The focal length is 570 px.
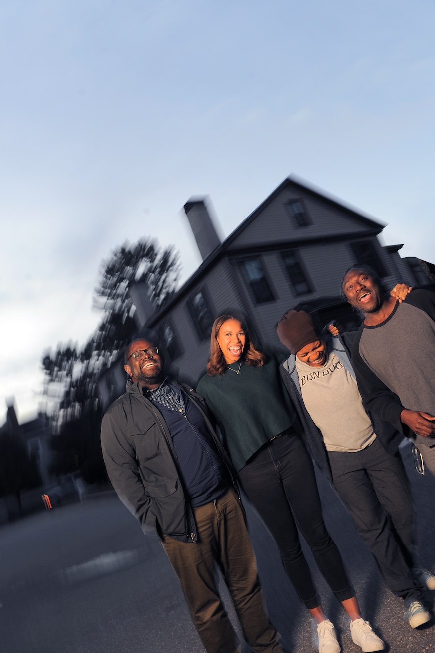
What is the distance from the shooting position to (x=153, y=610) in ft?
17.9

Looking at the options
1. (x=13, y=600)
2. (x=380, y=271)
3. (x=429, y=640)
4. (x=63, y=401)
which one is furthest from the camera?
(x=63, y=401)

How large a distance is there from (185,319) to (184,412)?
22433 millimetres

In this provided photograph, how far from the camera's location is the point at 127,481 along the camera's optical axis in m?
3.40

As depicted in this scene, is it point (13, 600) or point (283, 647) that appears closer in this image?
point (283, 647)

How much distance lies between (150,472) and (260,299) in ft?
64.1

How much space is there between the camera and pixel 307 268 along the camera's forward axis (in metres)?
24.3

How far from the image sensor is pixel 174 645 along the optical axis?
439 centimetres

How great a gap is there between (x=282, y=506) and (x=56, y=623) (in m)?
4.04

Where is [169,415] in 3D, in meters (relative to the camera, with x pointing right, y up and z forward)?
(-0.29, -0.55, 3.46)

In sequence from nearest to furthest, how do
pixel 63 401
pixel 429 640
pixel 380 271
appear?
pixel 429 640 → pixel 380 271 → pixel 63 401

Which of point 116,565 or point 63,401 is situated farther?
point 63,401

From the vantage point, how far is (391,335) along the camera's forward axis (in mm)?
3319

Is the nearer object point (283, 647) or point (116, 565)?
point (283, 647)

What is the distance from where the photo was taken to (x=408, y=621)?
11.2 ft

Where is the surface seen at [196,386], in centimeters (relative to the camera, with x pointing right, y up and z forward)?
(-15, -43, 400)

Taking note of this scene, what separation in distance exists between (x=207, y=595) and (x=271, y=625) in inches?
18.1

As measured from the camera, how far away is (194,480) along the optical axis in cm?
336

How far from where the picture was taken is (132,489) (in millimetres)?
3395

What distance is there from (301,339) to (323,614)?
174 cm

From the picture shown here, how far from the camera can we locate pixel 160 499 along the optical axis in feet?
10.9

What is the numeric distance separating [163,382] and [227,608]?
2535 millimetres

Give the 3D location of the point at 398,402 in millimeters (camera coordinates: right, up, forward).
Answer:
(1083, -455, 3384)
